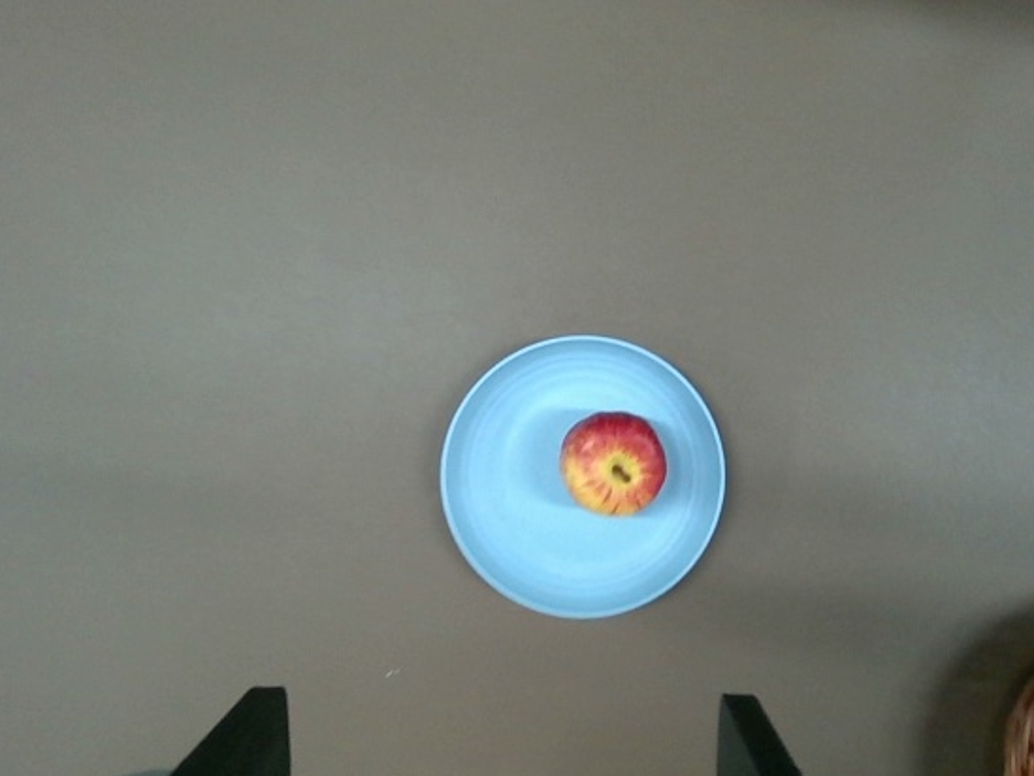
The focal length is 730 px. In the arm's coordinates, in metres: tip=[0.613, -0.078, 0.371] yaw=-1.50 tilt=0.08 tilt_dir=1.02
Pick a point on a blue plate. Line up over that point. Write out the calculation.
Blue plate: pixel (567, 560)
Spot straight below the gripper: (568, 522)
Gap right in the image ≈ -0.001 m
Gap up in the image ≈ -0.027 m
Image right, in the arm's axes = (cos(yaw), sin(yaw)) = (cos(-1.50), sin(-1.50)) = (0.071, -0.997)
Image up, in the arm's axes = (-sin(yaw), cos(yaw)) = (0.997, 0.071)
Move = gap right · image right + gap up · image up = -0.001 · (0.071, -0.997) + (-0.027) · (0.997, 0.071) = (-0.027, -0.001) m
New position = tip + move = (0.613, -0.078) + (-0.027, -0.001) = (0.586, -0.079) m
Length of the move = √((-0.027)² + (-0.001)²) = 0.027 m
Already lined up (within 0.02 m)? 0.027 ≥ 0.02, so no
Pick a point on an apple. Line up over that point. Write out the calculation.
Apple: pixel (613, 456)
Spot straight below the gripper: (568, 522)
Gap right in the image ≈ 0.032 m
Gap up in the image ≈ 0.051 m
Image right, in the arm's axes = (cos(yaw), sin(yaw)) = (cos(-1.50), sin(-1.50)) = (0.071, -0.997)
Image up, in the arm's axes = (-sin(yaw), cos(yaw)) = (0.997, 0.071)
Move = gap right · image right + gap up · image up = 0.032 · (0.071, -0.997) + 0.051 · (0.997, 0.071) = (0.053, -0.028) m
New position = tip + move = (0.613, -0.078) + (0.053, -0.028) = (0.666, -0.106) m
Length of the move = √(0.053² + (-0.028)²) = 0.060 m
Already lined up (within 0.02 m)? 0.060 ≥ 0.02, so no
